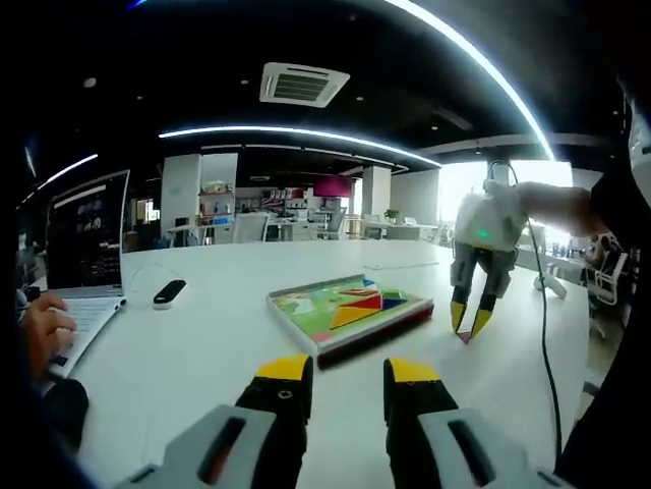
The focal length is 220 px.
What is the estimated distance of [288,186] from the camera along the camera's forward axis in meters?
5.353

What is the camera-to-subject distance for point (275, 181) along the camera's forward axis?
5224 millimetres

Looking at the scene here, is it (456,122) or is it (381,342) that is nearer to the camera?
(381,342)

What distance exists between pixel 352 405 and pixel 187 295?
376 mm

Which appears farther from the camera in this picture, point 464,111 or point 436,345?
point 464,111

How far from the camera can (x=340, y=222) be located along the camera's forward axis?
2809 mm

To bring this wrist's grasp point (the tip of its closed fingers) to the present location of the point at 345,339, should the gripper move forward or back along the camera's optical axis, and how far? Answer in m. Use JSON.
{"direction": "forward", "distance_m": 0.104}

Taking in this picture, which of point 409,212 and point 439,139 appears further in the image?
point 409,212

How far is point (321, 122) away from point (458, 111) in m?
2.317

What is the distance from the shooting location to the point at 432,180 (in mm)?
4816

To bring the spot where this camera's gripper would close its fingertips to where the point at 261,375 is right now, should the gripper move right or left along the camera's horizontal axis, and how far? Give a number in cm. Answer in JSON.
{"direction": "left", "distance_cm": 3.3}

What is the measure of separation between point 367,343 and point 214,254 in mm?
734

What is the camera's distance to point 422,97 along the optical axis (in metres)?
2.144

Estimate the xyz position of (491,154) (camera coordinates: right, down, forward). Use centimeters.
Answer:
(312.8, -225.3, 325.5)

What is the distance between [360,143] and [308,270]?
14.172ft

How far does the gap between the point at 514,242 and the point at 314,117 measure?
378.0cm

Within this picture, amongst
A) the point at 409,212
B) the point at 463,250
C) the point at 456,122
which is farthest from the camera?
the point at 409,212

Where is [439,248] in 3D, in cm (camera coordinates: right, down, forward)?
(55.3, -8.0, 112.6)

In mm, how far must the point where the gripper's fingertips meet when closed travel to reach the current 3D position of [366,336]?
133

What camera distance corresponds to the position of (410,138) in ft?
12.124

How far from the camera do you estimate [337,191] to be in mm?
3299

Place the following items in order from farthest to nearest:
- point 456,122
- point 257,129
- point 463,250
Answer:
point 257,129 → point 456,122 → point 463,250

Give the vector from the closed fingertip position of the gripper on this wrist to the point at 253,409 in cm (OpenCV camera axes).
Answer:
(-2.9, 0.2, -6.5)

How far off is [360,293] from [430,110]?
11.227 ft

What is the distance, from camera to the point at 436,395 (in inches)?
2.76

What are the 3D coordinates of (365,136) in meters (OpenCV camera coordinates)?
(0.473, -2.540, 3.774)

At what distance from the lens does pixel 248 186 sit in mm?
5005
